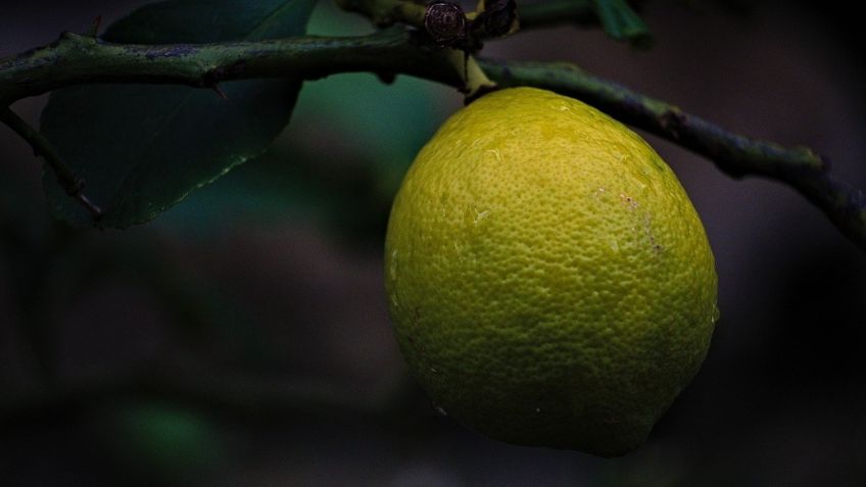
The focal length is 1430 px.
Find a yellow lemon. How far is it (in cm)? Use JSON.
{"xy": [547, 275], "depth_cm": 28.6}
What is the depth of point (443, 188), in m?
0.299
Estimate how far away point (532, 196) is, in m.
0.290
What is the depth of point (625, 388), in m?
0.292
